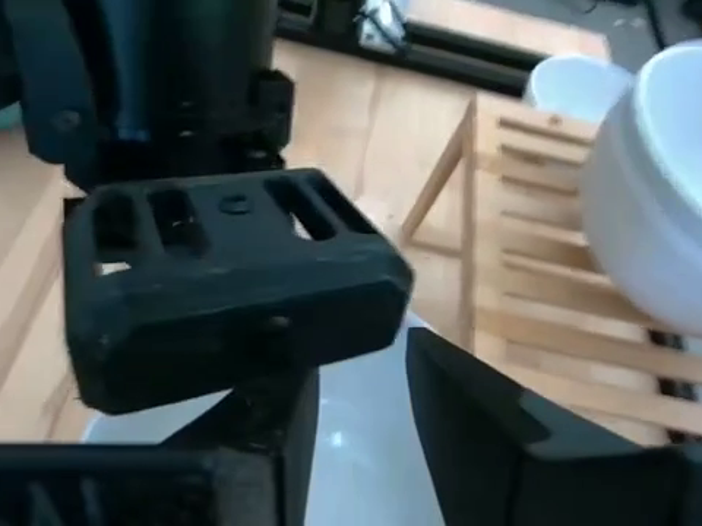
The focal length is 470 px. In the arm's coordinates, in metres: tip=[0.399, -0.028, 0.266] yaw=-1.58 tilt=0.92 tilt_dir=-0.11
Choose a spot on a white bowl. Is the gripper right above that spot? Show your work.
White bowl: pixel (695, 257)
Going straight down, the gripper lands at: (278, 487)
Offset right in the image ≈ 0.138 m
Offset up in the image ≈ 0.054 m
Image right, in the arm's axes = (cos(yaw), sin(yaw)) = (cos(-1.58), sin(-1.58)) = (-0.009, -1.000)
Image up, in the arm's axes = (-sin(yaw), cos(yaw)) = (1.000, -0.009)
Move = offset right * image right + offset up * image up = 0.138 * (-0.009, -1.000) + 0.054 * (1.000, -0.009) = (0.053, -0.138) m
Target = tip + move = (0.399, -0.028) + (0.053, -0.138) = (0.452, -0.166) m
Length of the move = sqrt(0.053^2 + (-0.138)^2) = 0.148 m
Lined up (within 0.02 m)? 0.148 >= 0.02, so no
